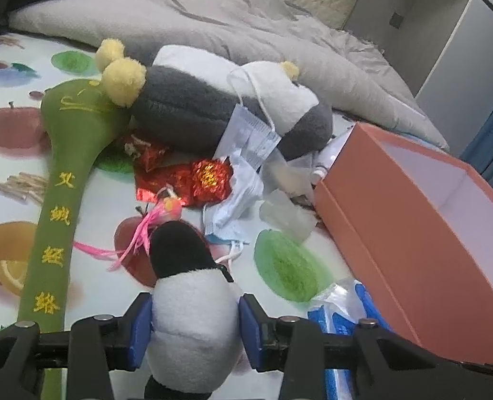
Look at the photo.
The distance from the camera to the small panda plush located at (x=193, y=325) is 13.1 cm.
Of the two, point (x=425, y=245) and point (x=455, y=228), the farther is point (x=455, y=228).
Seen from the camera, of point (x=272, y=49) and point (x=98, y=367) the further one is point (x=272, y=49).
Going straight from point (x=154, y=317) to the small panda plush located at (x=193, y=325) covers 1.7 cm.
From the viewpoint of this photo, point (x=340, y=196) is 40.9 cm away.
